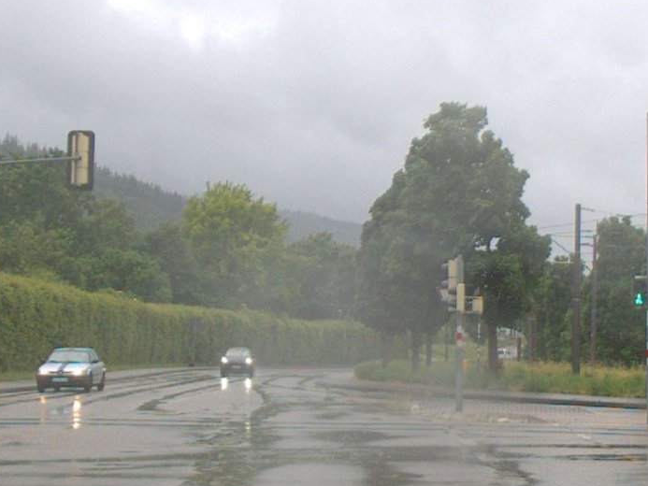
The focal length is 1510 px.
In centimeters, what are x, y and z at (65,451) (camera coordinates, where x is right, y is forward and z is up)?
(-348, 2036, -269)

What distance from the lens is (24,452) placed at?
2013 cm

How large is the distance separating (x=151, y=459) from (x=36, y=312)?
4827 cm

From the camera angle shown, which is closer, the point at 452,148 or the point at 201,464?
the point at 201,464

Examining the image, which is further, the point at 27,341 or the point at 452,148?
the point at 27,341

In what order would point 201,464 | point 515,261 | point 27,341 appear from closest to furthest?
1. point 201,464
2. point 515,261
3. point 27,341

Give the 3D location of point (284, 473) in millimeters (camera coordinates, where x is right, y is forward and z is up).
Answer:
(-445, 17003, -2483)

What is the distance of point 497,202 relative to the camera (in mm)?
51376

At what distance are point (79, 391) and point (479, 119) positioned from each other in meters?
16.6

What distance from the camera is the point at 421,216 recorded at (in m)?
52.1

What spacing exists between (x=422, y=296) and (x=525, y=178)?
5.49 metres

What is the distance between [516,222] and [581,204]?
10.8m

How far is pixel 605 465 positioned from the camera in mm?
18743

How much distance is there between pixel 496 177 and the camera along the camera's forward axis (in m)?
51.8

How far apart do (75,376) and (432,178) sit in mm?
13754

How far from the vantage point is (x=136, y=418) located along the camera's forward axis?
2959 centimetres

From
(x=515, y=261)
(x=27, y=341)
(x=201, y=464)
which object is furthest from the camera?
(x=27, y=341)

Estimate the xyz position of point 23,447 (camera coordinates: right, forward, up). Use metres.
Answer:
(-4.17, 21.04, -2.72)

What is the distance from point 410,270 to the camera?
170 feet

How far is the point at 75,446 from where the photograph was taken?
2121 centimetres

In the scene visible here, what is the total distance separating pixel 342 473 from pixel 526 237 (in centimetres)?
3541

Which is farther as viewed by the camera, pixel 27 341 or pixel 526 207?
pixel 27 341

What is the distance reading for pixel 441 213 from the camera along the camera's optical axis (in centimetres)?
5386
